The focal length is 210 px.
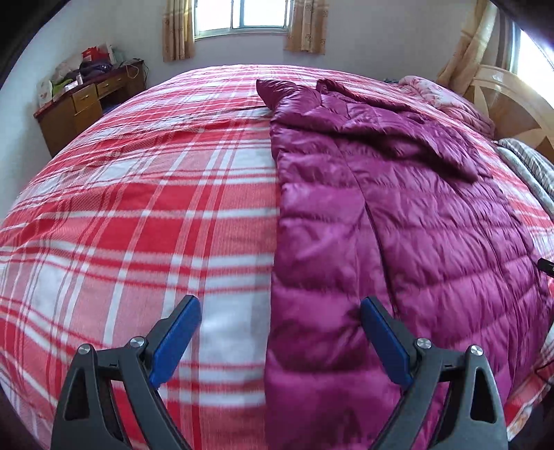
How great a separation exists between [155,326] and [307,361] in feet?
0.241

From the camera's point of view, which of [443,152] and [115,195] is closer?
[115,195]

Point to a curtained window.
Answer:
(242, 15)

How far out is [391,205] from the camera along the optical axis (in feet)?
0.510

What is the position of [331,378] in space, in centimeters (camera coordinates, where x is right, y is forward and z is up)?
(2.5, 8.7, -6.9)

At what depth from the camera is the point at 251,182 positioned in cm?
18.1

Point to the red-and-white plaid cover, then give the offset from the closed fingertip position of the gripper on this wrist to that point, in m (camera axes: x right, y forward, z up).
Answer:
(138,207), offset (-0.124, 0.025, 0.062)

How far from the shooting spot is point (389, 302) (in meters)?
0.113

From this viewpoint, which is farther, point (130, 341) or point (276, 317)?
point (276, 317)

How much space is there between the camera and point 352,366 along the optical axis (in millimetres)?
91

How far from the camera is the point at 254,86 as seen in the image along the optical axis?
500mm

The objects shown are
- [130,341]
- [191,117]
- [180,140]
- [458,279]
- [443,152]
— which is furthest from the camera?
[191,117]

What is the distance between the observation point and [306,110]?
221mm

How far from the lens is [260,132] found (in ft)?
0.830

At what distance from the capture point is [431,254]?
13.2 centimetres

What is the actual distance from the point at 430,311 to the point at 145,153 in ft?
1.127

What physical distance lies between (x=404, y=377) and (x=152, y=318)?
0.421 feet

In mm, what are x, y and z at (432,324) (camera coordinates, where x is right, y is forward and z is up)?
(97, 104, -55)

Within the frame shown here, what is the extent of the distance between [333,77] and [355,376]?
3.557 feet
